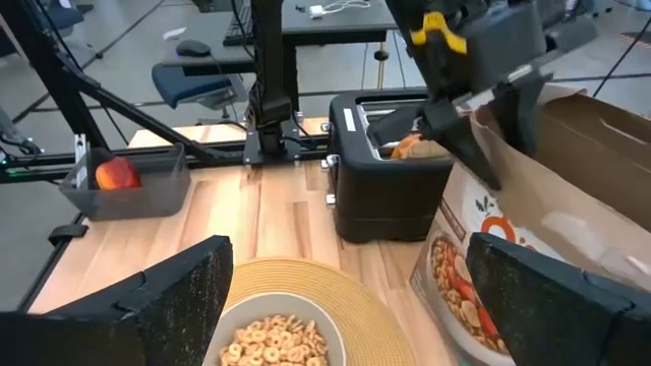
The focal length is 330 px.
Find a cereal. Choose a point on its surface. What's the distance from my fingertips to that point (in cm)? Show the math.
Where the fingertips would meet: at (354, 241), depth ≈ 10.9 cm
Cereal: at (281, 341), depth ≈ 39.1 cm
Forward = object depth - fingertip depth = 39.1 - 10.9 = 28.2 cm
Right of the fingertips ≈ -5.9 cm
Down from the fingertips ≈ 16.7 cm
Total distance = √(forward² + right² + down²) = √(28.2² + (-5.9)² + 16.7²) = 33.3 cm
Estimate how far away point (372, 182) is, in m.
0.479
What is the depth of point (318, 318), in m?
0.414
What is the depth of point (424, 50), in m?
0.263
